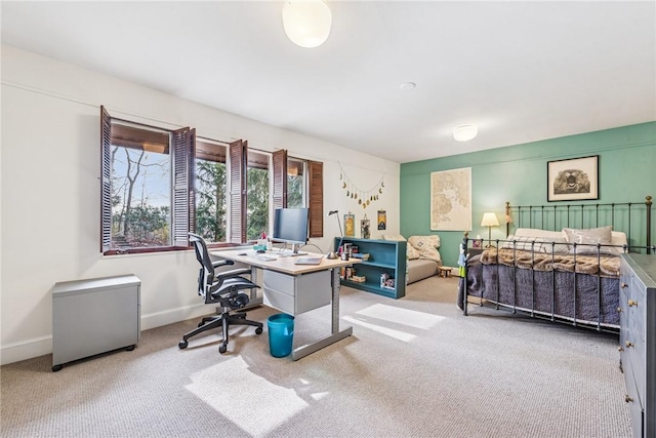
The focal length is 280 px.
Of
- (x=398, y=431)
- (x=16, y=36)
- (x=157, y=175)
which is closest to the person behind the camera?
(x=398, y=431)

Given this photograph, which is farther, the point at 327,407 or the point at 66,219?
the point at 66,219

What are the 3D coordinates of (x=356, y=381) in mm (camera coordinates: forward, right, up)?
(1989, 202, -1161)

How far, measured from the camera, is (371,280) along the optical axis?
4.70 metres

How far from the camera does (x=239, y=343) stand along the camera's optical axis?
2.60 m

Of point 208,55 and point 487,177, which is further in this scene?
point 487,177

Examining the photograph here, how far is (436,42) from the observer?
84.8 inches

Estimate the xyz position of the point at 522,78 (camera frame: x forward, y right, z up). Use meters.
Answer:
(2.67, 1.87, 1.35)

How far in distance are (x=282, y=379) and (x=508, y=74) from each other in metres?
3.28

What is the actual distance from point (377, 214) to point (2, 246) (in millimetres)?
5287

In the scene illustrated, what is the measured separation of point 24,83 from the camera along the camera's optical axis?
2305mm

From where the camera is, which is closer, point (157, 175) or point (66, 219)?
point (66, 219)

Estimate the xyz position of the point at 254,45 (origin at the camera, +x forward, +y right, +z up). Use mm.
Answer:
(2219, -586, 1385)

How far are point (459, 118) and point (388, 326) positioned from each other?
2.84 m

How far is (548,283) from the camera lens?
9.31ft

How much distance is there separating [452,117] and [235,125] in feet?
9.46

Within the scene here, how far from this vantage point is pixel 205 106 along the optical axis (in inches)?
134

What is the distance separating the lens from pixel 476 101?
3180 mm

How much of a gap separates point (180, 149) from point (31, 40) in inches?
51.8

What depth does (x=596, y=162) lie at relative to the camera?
4.21 metres

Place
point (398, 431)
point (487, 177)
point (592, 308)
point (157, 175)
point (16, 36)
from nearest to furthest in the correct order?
point (398, 431) < point (16, 36) < point (592, 308) < point (157, 175) < point (487, 177)

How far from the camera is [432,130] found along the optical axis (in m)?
4.23

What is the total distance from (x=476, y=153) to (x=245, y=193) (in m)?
4.48
